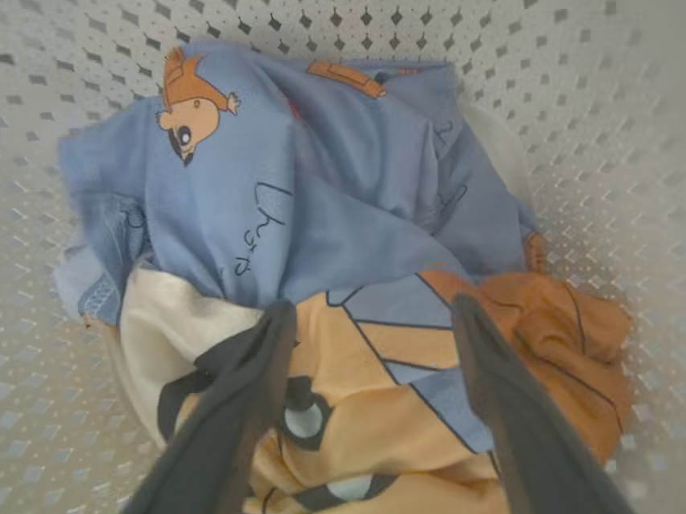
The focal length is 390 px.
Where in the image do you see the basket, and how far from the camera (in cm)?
(594, 77), 13.0 cm

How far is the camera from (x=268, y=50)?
0.158m

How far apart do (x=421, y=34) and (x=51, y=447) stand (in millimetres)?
217

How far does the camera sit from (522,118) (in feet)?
0.556

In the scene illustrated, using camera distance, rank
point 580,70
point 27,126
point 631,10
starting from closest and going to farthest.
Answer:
point 631,10 → point 580,70 → point 27,126

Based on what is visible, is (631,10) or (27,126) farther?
(27,126)

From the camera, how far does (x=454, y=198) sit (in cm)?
16.2

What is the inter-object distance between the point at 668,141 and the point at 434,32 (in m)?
0.093

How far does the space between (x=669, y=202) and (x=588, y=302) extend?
4.4 centimetres

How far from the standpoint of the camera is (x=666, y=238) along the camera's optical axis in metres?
0.121

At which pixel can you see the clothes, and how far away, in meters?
(322, 198), 0.150 meters

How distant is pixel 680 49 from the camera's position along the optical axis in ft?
0.329

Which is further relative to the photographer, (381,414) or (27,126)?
(27,126)

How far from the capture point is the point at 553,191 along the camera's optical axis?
0.556 ft

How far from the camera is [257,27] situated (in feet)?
0.486

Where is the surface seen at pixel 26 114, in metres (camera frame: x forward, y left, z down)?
(0.161, 0.123, -0.056)

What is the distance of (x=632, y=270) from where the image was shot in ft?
0.445

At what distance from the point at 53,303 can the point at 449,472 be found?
0.171 m

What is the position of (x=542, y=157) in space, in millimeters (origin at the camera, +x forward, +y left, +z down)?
(169, -90, -45)
